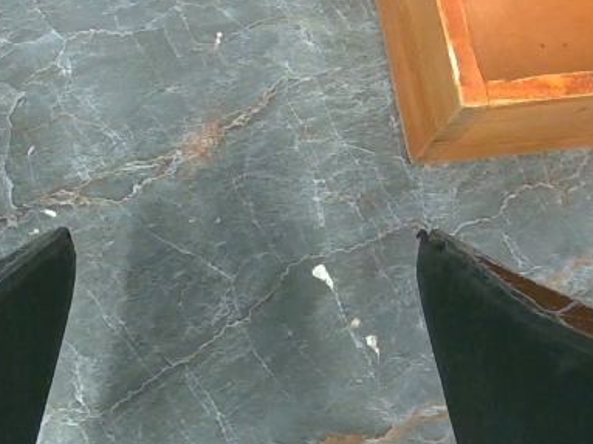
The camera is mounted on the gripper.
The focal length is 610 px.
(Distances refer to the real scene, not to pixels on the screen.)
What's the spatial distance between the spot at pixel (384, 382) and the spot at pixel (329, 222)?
0.049 meters
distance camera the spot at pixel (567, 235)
0.194 meters
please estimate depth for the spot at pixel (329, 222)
0.188 meters
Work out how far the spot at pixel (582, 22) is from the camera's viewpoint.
0.209 meters
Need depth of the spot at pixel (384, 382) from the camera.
0.179 meters
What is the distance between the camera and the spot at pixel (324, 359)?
0.179 meters
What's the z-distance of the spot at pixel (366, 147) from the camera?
0.195 meters
